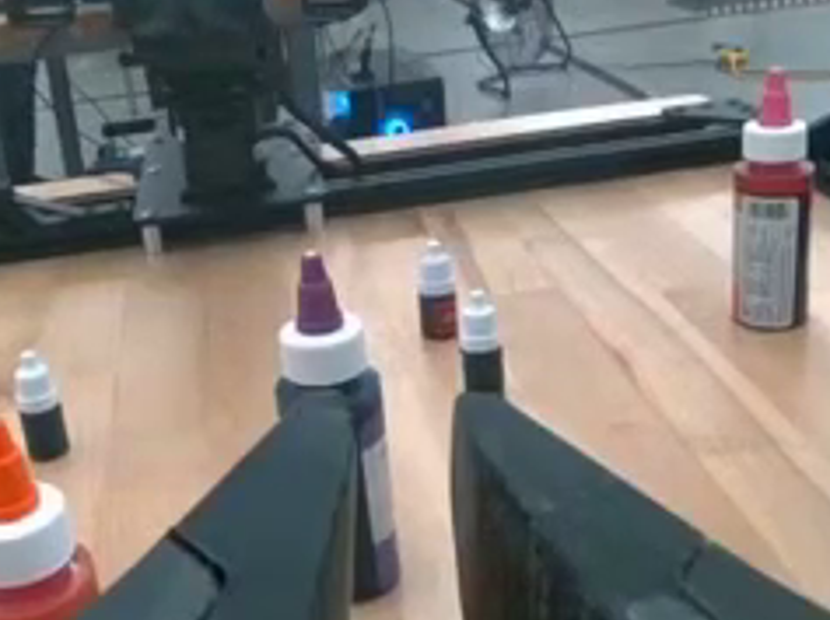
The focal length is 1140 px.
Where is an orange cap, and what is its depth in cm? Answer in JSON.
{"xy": [1, 467], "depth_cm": 27.8}
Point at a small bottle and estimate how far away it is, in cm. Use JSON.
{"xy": [33, 576], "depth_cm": 27.8}
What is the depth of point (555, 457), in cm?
8.7
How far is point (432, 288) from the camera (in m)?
0.576
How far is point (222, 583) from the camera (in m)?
0.068
